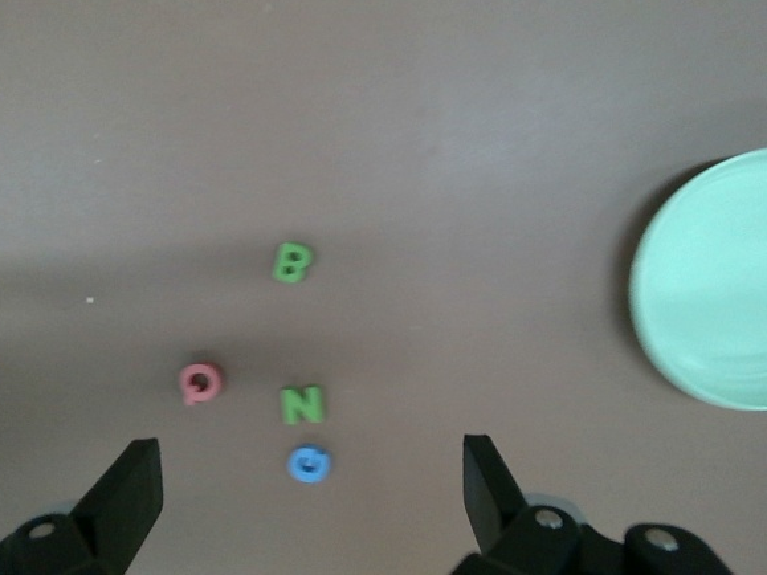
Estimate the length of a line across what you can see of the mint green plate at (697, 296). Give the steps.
Real size ≈ 17.1 cm
Edge pixels: (698, 175), (698, 398)
Size in the image = 398 - 175 = 223 px
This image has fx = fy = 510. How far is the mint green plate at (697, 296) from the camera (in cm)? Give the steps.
Depth = focal length · real size / size in the image = 510 · 17.1 / 223 = 39.1 cm
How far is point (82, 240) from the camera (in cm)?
43.0
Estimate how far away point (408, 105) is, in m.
0.402
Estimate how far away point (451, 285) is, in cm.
41.7
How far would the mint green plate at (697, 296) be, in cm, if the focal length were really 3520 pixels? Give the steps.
Depth = focal length · real size / size in the image = 3520 · 17.1 / 223 = 269.9 cm
